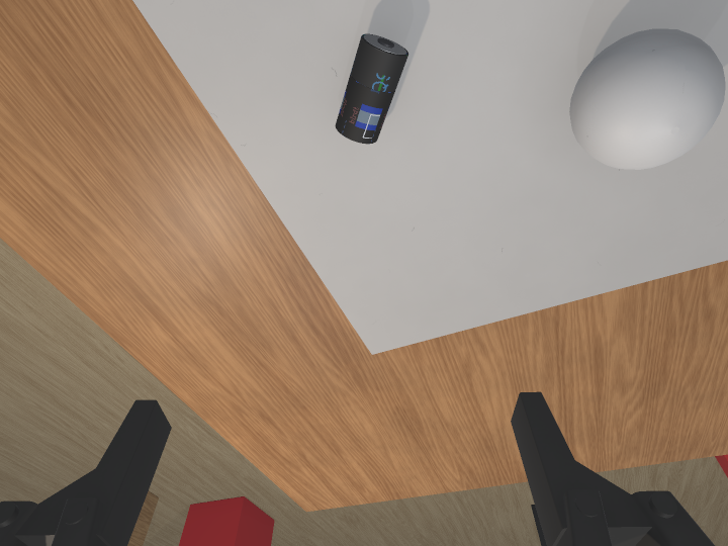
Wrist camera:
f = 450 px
Query: Which one is more in the foreground, the battery @ (370, 88) or the ball @ (647, 99)?
Result: the ball
Query: i need the depth for the spot at (73, 458)
(in centimeters)
Result: roughly 225.0 cm
Query: The battery @ (370, 88) and the ball @ (647, 99): distance? (in centimeters)
Result: roughly 12.9 cm
Query: camera distance: the spot at (710, 335) less than the spot at (425, 231)? Reply YES or NO.
Result: NO
